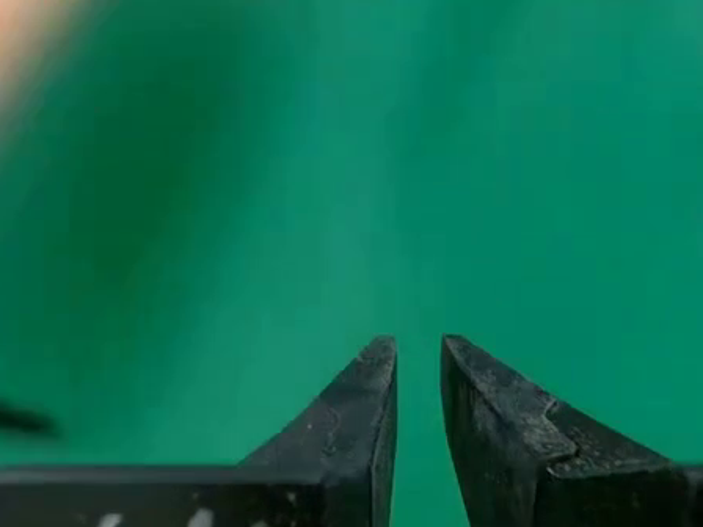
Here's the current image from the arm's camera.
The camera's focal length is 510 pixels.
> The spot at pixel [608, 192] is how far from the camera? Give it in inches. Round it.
13 inches
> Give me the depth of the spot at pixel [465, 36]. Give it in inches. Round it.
16 inches
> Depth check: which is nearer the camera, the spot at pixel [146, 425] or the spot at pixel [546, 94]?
The spot at pixel [146, 425]
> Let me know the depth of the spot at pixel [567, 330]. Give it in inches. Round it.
12 inches
